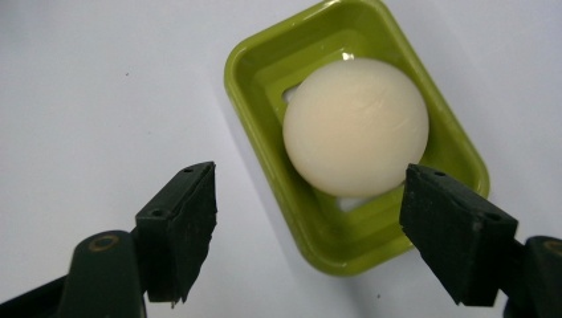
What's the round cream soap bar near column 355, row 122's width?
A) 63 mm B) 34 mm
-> A)
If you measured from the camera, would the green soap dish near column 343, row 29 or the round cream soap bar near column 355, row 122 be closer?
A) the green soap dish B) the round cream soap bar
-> B)
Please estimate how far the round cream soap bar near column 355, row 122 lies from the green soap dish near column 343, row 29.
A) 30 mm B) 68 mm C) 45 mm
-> B)
